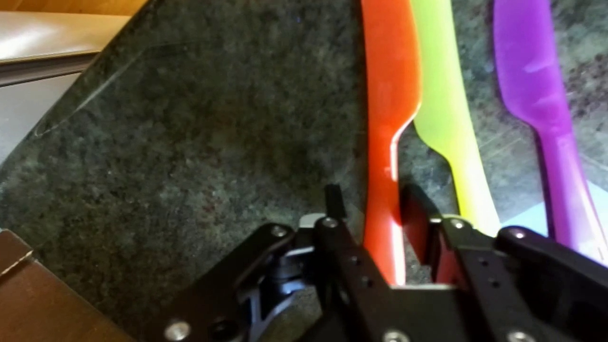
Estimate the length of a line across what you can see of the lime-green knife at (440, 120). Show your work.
True span: about 2.3 cm
Edge pixels: (415, 126), (469, 114)
Apparent span = sqrt((469 - 415)^2 + (126 - 114)^2) = 55 px
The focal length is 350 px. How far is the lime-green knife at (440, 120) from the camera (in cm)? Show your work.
Distance = focal length * true span / apparent span = 350 * 2.3 / 55 = 14.6 cm
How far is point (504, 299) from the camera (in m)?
0.081
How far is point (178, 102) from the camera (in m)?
0.162
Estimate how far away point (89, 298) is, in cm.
21.5
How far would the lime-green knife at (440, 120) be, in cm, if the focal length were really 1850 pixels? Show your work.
Distance = focal length * true span / apparent span = 1850 * 2.3 / 55 = 77.4 cm
